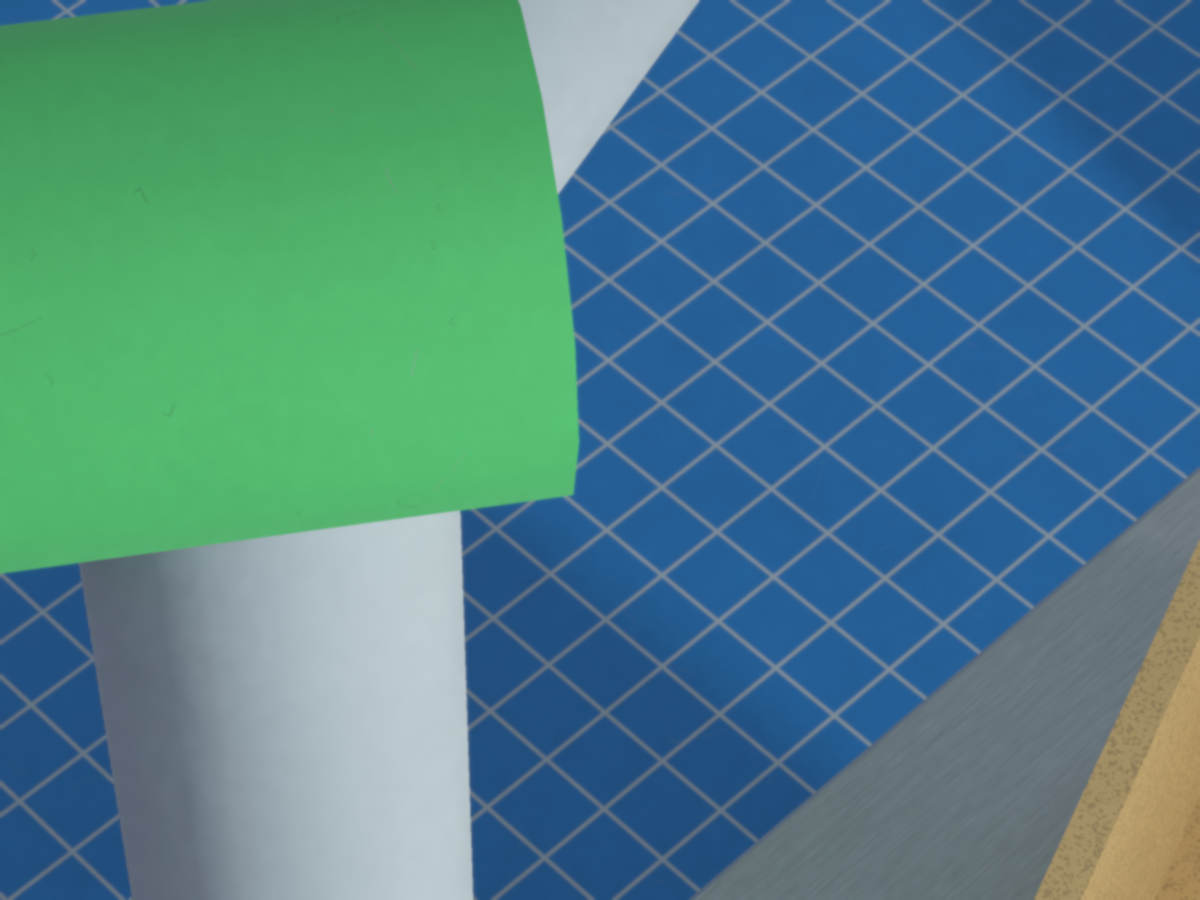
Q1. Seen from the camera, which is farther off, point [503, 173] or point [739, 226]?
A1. Point [739, 226].

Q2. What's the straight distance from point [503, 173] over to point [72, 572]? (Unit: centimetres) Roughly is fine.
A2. ~146 cm.

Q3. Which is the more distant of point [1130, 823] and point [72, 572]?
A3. Point [72, 572].

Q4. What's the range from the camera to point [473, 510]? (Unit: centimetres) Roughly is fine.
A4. ~206 cm.

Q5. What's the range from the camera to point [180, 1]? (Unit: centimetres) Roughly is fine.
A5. ~230 cm.

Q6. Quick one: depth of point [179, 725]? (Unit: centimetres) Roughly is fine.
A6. ~69 cm.

